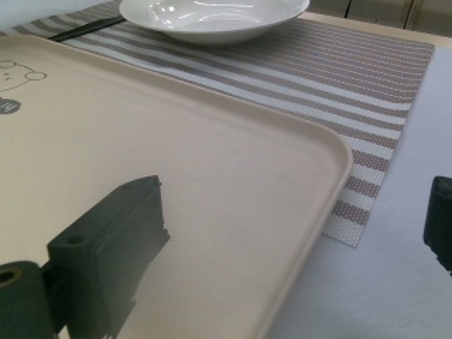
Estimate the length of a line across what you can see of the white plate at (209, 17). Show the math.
Real size ≈ 15.0 cm
Opposite edges: (130, 21), (284, 21)
Size in the image = 284 - 130 = 154 px
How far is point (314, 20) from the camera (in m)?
0.383
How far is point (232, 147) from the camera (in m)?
0.207
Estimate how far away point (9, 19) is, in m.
0.392
